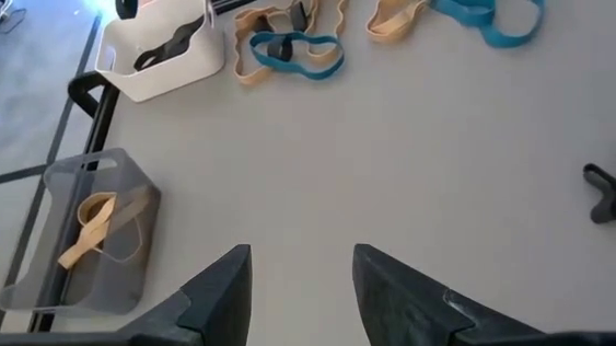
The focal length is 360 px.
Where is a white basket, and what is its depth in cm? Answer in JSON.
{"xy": [132, 36], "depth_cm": 63.7}
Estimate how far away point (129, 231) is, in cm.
41.6
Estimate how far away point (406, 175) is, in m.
0.377
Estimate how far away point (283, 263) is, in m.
0.380
